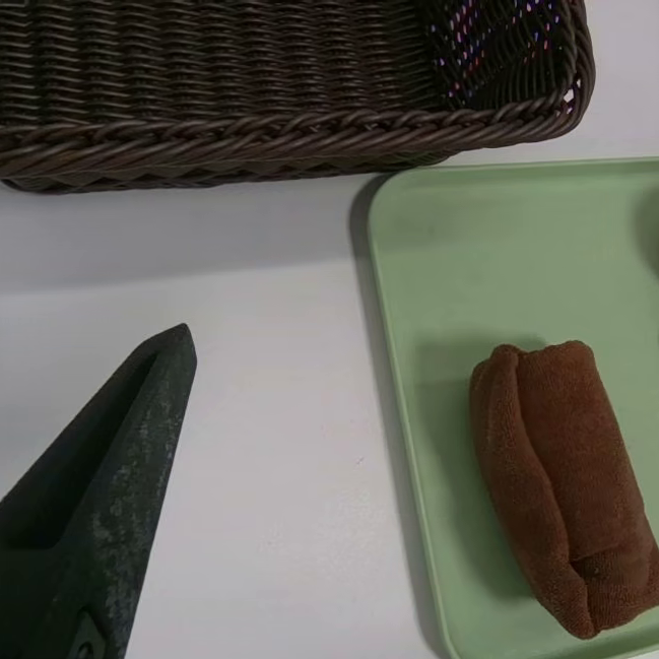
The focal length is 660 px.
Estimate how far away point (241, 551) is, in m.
0.303
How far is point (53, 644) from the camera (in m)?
0.068
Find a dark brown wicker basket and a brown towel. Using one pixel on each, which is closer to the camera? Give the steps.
Dark brown wicker basket: at (49, 94), depth ≈ 32.4 cm
Brown towel: at (550, 445), depth ≈ 28.9 cm
Comparison: 28.9 < 32.4
Answer: brown towel
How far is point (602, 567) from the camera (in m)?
0.281
